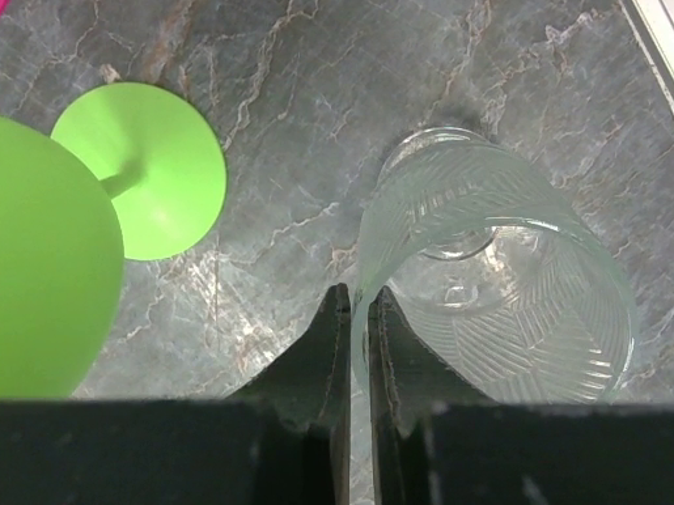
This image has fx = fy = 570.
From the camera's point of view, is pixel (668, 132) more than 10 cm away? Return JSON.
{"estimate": true}

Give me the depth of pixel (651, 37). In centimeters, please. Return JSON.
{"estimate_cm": 22.7}

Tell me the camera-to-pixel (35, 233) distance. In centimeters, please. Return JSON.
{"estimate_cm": 9.8}

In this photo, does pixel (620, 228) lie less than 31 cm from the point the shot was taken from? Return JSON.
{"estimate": true}

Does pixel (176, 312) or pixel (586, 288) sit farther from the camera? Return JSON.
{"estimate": "pixel (176, 312)"}

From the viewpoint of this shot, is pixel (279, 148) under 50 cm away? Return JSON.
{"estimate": true}

